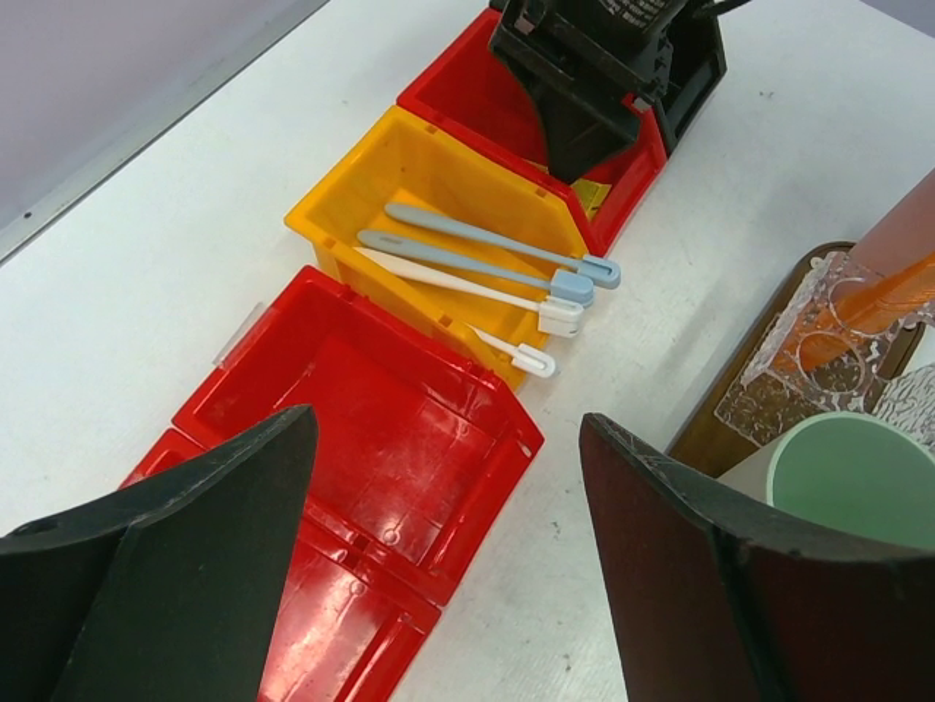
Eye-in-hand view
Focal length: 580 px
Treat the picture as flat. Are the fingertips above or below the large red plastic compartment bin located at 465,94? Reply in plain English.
The fingertips appear below the large red plastic compartment bin located at 465,94 in the picture.
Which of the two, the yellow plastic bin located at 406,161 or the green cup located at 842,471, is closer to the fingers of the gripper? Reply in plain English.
The green cup.
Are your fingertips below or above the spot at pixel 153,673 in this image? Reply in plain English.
In the image, the fingertips are above the spot at pixel 153,673.
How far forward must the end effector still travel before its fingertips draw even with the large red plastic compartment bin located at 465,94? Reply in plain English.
379 mm or so.
